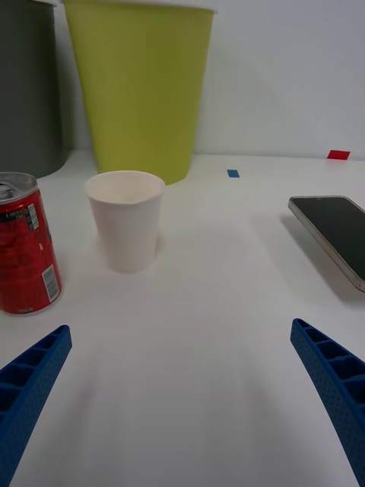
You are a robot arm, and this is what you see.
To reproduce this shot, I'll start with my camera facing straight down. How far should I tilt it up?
Approx. 55 deg.

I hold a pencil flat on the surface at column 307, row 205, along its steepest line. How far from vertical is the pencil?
Approx. 89 deg.

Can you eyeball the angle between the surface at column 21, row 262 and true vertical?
Approx. 0 deg.

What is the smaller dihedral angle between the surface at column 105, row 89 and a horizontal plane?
Approx. 82 deg.

